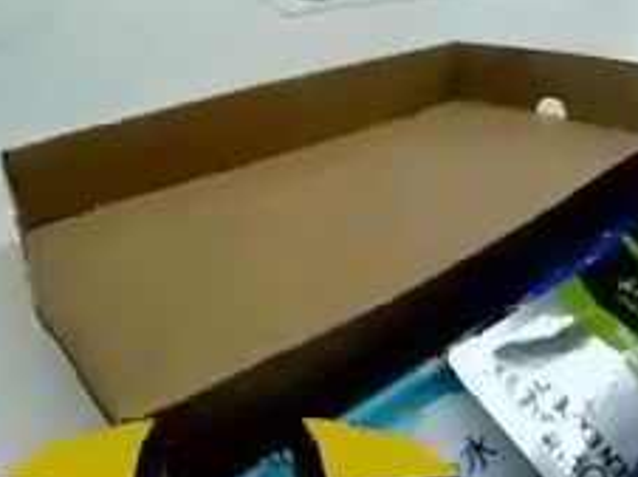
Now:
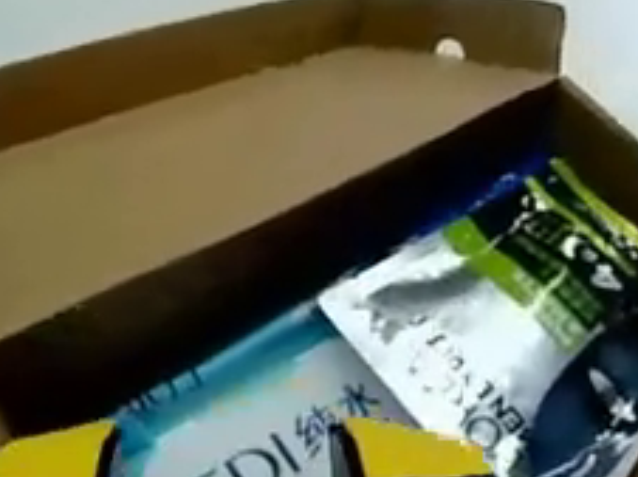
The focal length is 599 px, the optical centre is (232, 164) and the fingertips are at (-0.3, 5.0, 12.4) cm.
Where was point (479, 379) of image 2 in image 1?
[590, 429]
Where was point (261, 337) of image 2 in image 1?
[394, 390]
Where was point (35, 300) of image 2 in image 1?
[195, 359]
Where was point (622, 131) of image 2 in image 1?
out of view
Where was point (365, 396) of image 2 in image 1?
[485, 446]
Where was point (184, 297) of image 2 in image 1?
[328, 354]
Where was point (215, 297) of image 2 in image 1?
[355, 354]
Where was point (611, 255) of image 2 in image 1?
out of view
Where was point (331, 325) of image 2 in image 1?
[457, 380]
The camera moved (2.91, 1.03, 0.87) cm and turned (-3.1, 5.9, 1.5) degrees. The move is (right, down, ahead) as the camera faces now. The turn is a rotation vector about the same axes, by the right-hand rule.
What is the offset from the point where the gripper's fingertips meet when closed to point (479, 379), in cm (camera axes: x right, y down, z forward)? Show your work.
In image 1: (590, 429)
Lens distortion: too large to triangulate
Depth ≈ 18.1 cm
Right of the camera ≈ 8.4 cm
Down from the camera ≈ 7.3 cm
From the fingertips = (right, down, depth) - fingertips = (8.4, 7.3, 18.1) - (-0.3, 5.0, 12.4) = (8.7, 2.3, 5.7) cm
If I closed now, would that point be between the fingertips? no
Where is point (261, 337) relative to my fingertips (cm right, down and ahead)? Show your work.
In image 1: (394, 390)
Lens distortion: too large to triangulate
Depth ≈ 20.5 cm
Right of the camera ≈ 1.0 cm
Down from the camera ≈ 6.1 cm
From the fingertips = (right, down, depth) - fingertips = (1.0, 6.1, 20.5) - (-0.3, 5.0, 12.4) = (1.3, 1.1, 8.1) cm
If I closed now, would that point be between the fingertips? no
